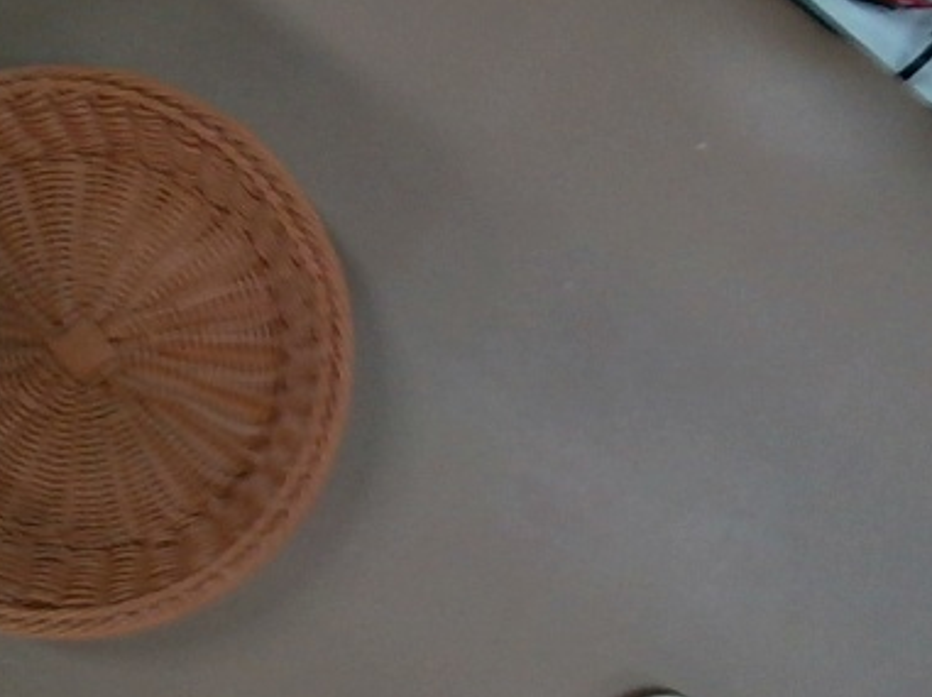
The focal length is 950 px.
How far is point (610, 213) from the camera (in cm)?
55.1
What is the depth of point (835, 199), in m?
0.559
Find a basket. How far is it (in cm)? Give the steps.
Position in the image: (64, 328)
Opposite edges: (63, 69), (63, 637)
Apparent span = 637 - 69 = 568 px
Real span: about 29.1 cm
Distance from the camera = focal length * real span / apparent span = 950 * 29.1 / 568 = 48.7 cm
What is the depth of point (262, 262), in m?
0.530
